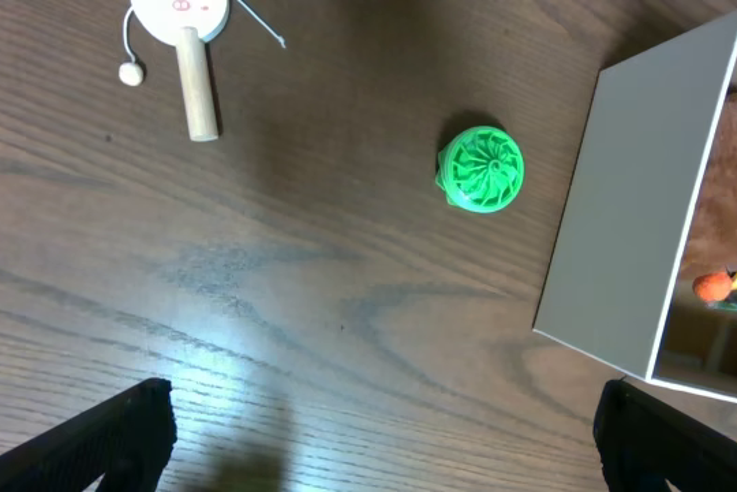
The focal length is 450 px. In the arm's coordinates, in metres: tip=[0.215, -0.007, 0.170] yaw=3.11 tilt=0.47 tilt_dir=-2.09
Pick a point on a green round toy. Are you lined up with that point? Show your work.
Green round toy: at (479, 178)
Going straight down, the gripper lands at: (309, 288)
Offset right in the image: about 0.097 m
Offset up in the image: about 0.067 m
Image right, in the arm's axes = (cos(yaw), sin(yaw)) = (cos(3.11), sin(3.11)) = (-1.000, 0.032)
Image up, in the arm's axes = (-sin(yaw), cos(yaw)) = (-0.032, -1.000)
Move = offset right * image right + offset up * image up = 0.097 * (-1.000, 0.032) + 0.067 * (-0.032, -1.000) = (-0.099, -0.064) m
New position = tip + move = (0.215, -0.007) + (-0.099, -0.064) = (0.116, -0.071) m
Length of the move = sqrt((-0.099)^2 + (-0.064)^2) = 0.118 m
Lined up (within 0.02 m)? 0.118 >= 0.02, so no
